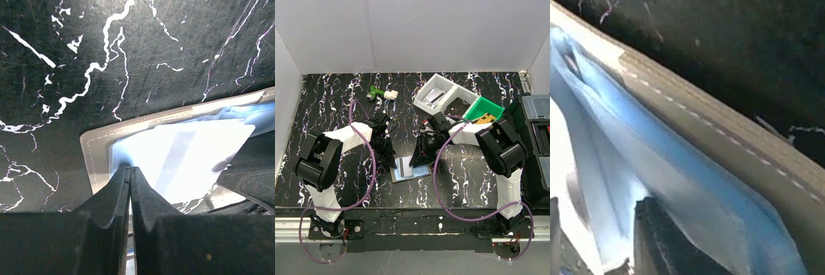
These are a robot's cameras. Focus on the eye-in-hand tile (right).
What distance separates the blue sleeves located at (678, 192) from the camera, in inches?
4.6 in, roughly.
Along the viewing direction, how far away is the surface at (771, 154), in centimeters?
The depth is 9.1 cm.
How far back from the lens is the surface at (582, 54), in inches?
That's 4.7 in.
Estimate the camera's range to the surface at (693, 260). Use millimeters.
Roughly 99 mm.
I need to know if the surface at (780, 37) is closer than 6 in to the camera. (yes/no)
Yes.
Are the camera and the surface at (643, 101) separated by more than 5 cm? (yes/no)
Yes.
